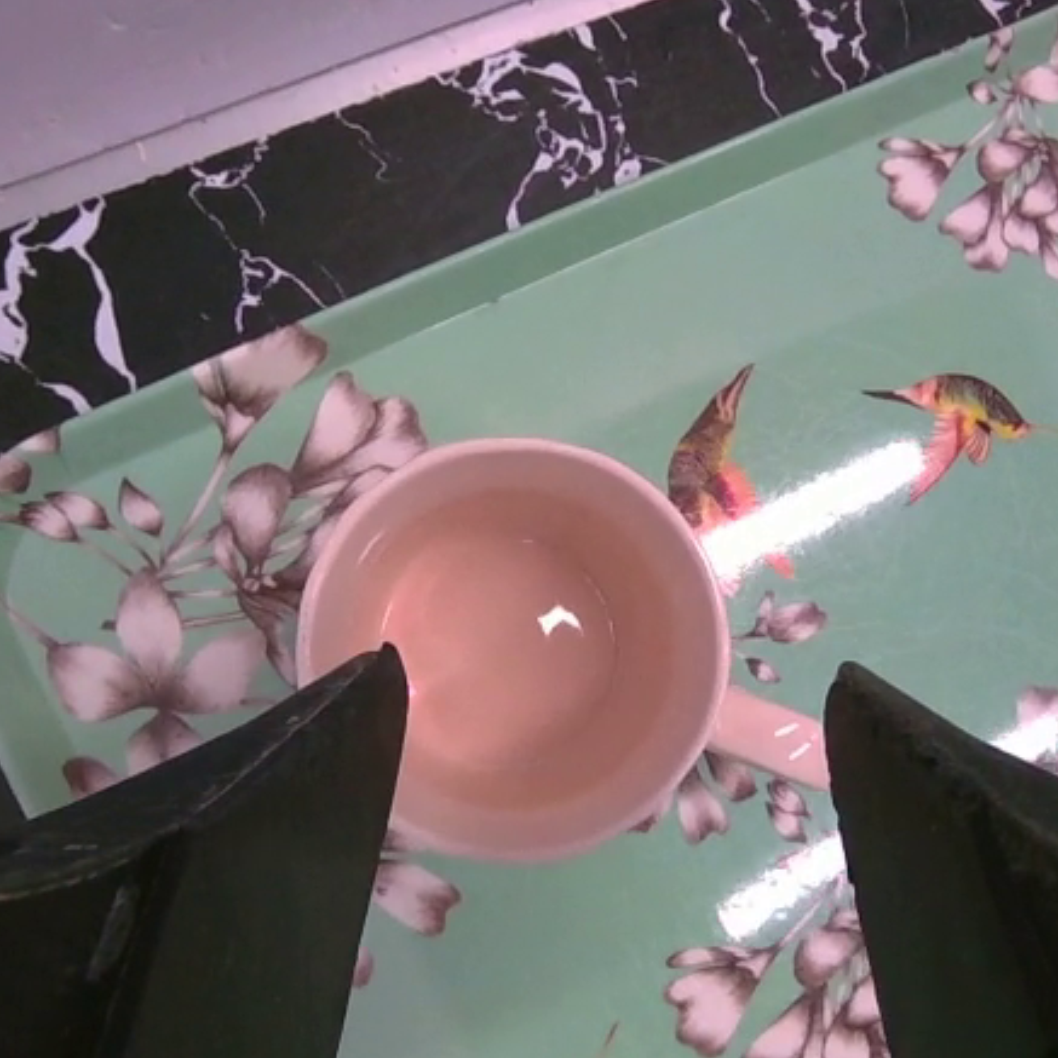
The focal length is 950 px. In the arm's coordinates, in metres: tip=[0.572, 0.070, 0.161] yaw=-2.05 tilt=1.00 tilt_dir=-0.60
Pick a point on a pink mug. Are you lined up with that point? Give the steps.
Pink mug: at (545, 596)
Where the gripper would land if lowered straight down: (534, 684)
Gap right in the picture ≈ 0.004 m
Gap up in the picture ≈ 0.026 m
Picture right, in the arm's axes = (cos(yaw), sin(yaw)) = (cos(-2.05), sin(-2.05)) = (-0.461, -0.887)
Picture up, in the arm's axes = (-sin(yaw), cos(yaw)) = (0.887, -0.461)
Move = gap right × picture right + gap up × picture up = 0.004 × (-0.461, -0.887) + 0.026 × (0.887, -0.461) = (0.021, -0.016) m
Target = tip + move = (0.572, 0.070) + (0.021, -0.016) = (0.593, 0.054) m
Distance to move = √(0.021² + (-0.016)²) = 0.026 m
Lined up (within 0.02 m)? 0.026 ≥ 0.02, so no
